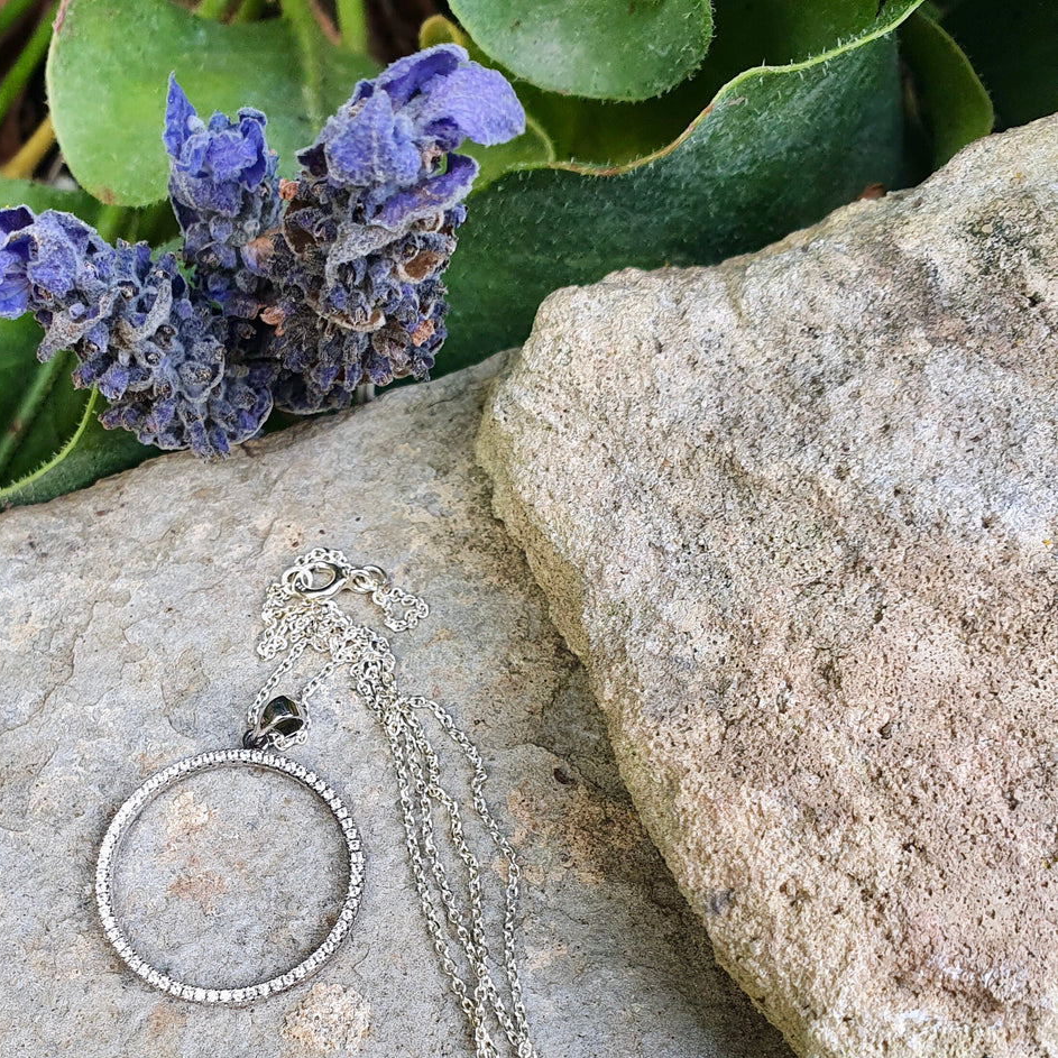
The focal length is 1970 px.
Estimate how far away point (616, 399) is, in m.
0.232
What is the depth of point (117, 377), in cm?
22.9
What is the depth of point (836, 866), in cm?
20.2
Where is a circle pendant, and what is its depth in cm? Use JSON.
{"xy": [178, 778], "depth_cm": 23.3}
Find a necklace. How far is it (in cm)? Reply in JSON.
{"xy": [425, 824], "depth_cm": 22.9}
